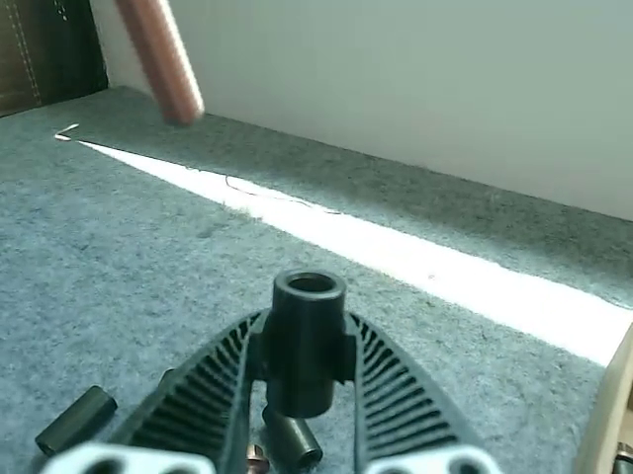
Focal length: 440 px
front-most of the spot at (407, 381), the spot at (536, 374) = the spot at (407, 381)
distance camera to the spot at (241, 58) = 554mm
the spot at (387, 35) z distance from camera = 448mm
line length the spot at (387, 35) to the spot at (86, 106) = 446mm
